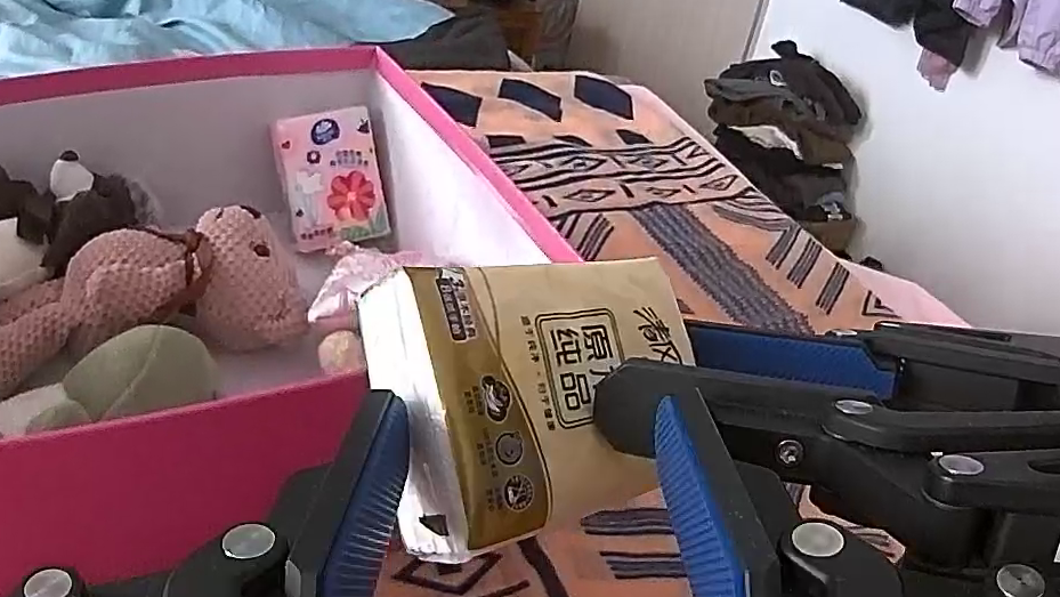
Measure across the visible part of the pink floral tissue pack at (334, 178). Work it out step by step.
True size ≈ 5.5 cm
Edge pixels: (283, 188), (379, 170)
Size in pixels = √((379 - 283)² + (188 - 170)²) = 98 px
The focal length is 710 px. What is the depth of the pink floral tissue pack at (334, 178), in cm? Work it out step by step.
Depth = focal length × true size / size in pixels = 710 × 5.5 / 98 = 39.8 cm
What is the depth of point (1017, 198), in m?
1.305
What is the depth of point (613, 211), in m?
0.515
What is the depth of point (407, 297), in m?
0.123
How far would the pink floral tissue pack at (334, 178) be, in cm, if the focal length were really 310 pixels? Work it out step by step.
Depth = focal length × true size / size in pixels = 310 × 5.5 / 98 = 17.4 cm
